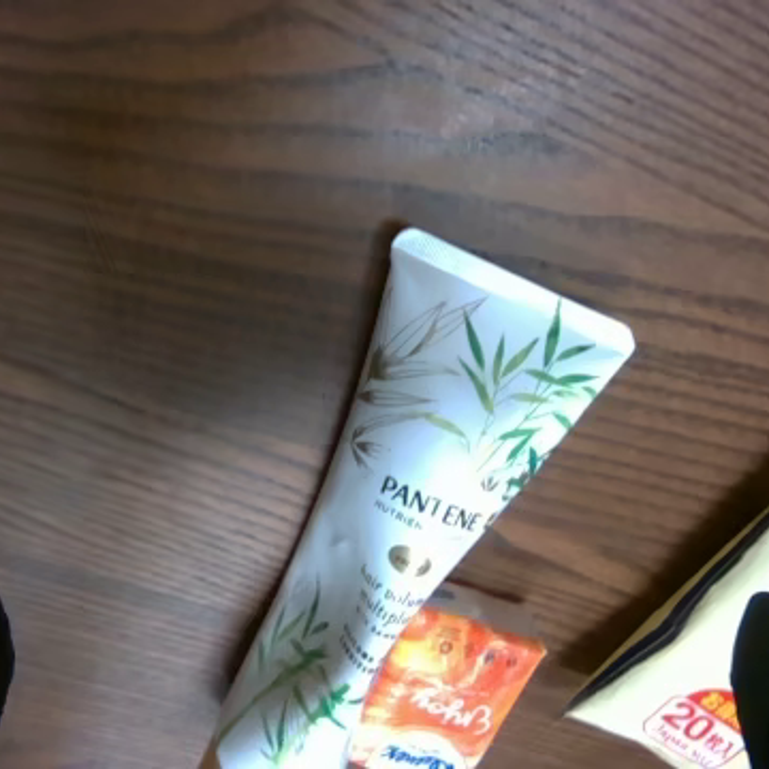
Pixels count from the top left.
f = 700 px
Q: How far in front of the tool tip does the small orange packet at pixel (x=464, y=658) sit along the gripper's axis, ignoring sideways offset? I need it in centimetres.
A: About 10.0 cm.
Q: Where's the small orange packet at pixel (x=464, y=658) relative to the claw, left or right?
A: Right!
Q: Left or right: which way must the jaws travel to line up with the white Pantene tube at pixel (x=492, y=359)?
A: right
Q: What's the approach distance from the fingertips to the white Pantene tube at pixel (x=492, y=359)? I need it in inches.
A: 4.3 in in the pointing direction.
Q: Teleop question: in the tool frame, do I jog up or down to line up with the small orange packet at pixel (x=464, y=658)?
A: It's down in the gripper's frame.
